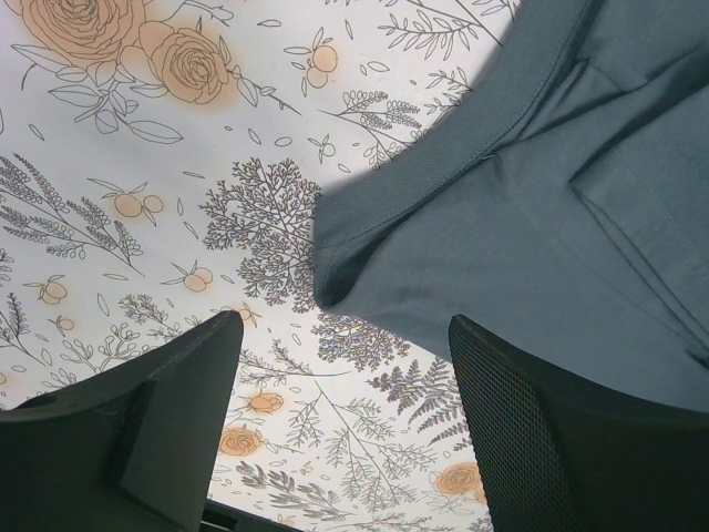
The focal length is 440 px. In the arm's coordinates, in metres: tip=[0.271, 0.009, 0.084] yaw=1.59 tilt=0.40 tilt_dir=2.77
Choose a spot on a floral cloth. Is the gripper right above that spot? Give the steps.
Floral cloth: pixel (178, 133)
Where the gripper would land: (321, 239)
Gap right in the image: about -0.058 m
Gap up in the image: about 0.050 m
Image right, in the arm's axes = (cos(yaw), sin(yaw)) = (cos(1.59), sin(1.59)) = (-0.019, 1.000)
Image up, in the arm's axes = (-sin(yaw), cos(yaw)) = (-1.000, -0.019)
Move = gap right * image right + gap up * image up = -0.058 * (-0.019, 1.000) + 0.050 * (-1.000, -0.019) = (-0.049, -0.059) m
New position = tip + move = (0.271, 0.009) + (-0.049, -0.059) = (0.222, -0.050) m
Distance to move = sqrt((-0.049)^2 + (-0.059)^2) = 0.077 m
Lined up (within 0.02 m)? 0.077 >= 0.02, so no
